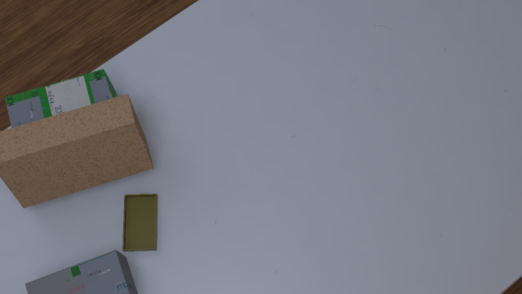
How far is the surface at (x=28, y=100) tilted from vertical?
90°

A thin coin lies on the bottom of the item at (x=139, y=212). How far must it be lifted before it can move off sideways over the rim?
0.8 cm

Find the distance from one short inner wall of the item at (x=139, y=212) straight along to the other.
6.5 cm

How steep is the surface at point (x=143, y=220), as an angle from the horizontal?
0°

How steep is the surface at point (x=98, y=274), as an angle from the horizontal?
0°

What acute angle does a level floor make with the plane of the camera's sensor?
18°

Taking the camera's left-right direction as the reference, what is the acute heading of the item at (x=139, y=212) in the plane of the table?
88°

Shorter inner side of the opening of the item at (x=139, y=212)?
3.7 cm

